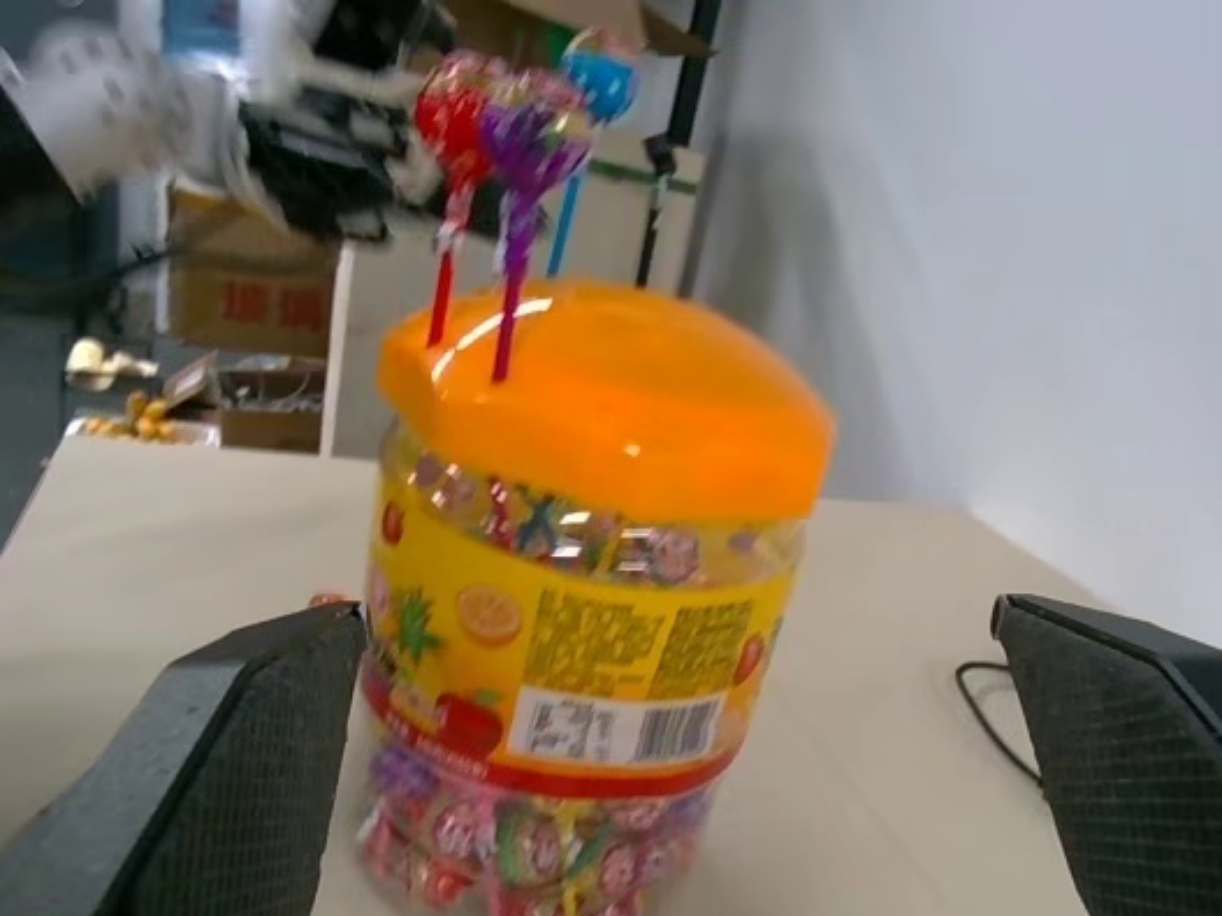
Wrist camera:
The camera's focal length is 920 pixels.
<question>How far from the red-pink lollipop at pixel (455, 93) is the jar at pixel (590, 532)? In centimeters, please. No need to be exact.</question>
<answer>11 cm.</answer>
<question>How far is the jar at pixel (590, 532) from me, looking through this camera? In centimeters, please. No need to be exact.</question>
<answer>24 cm.</answer>
<question>Estimate the physical length of the orange lid at pixel (641, 406) from the picture. In centimeters, please. No need to be exact.</question>
<answer>13 cm.</answer>
